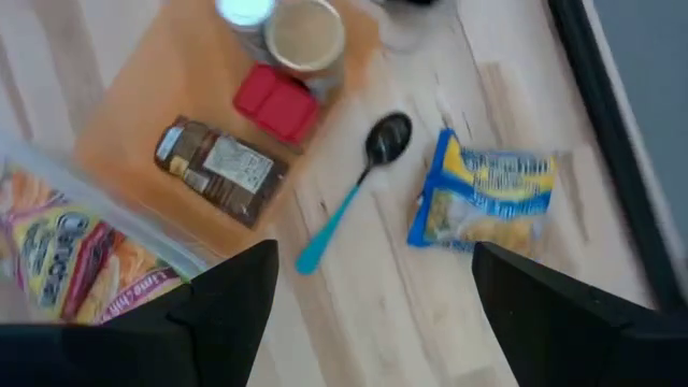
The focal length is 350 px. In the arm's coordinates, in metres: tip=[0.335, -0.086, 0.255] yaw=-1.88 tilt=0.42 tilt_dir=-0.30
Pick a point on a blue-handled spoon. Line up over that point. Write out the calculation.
Blue-handled spoon: pixel (360, 184)
Where the gripper would land: (355, 227)
Gap right in the image ≈ 0.005 m
Gap up in the image ≈ 0.046 m
Image right, in the arm's axes = (cos(yaw), sin(yaw)) = (cos(-1.88), sin(-1.88)) = (-0.304, -0.953)
Image up, in the arm's axes = (-sin(yaw), cos(yaw)) = (0.953, -0.304)
Move = gap right * image right + gap up * image up = 0.005 * (-0.304, -0.953) + 0.046 * (0.953, -0.304) = (0.042, -0.019) m
New position = tip + move = (0.335, -0.086) + (0.042, -0.019) = (0.377, -0.105) m
Length of the move = sqrt(0.042^2 + (-0.019)^2) = 0.046 m
Lined up before the move (within 0.02 m)? 0.046 >= 0.02, so no
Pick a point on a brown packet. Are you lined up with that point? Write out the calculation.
Brown packet: pixel (220, 167)
Where the gripper would land: (355, 227)
Gap right in the image ≈ -0.142 m
Gap up in the image ≈ 0.063 m
Image right, in the arm's axes = (cos(yaw), sin(yaw)) = (cos(-1.88), sin(-1.88)) = (-0.304, -0.953)
Image up, in the arm's axes = (-sin(yaw), cos(yaw)) = (0.953, -0.304)
Move = gap right * image right + gap up * image up = -0.142 * (-0.304, -0.953) + 0.063 * (0.953, -0.304) = (0.103, 0.116) m
New position = tip + move = (0.335, -0.086) + (0.103, 0.116) = (0.438, 0.030) m
Length of the move = sqrt(0.103^2 + 0.116^2) = 0.155 m
Lined up (within 0.02 m)? 0.155 >= 0.02, so no
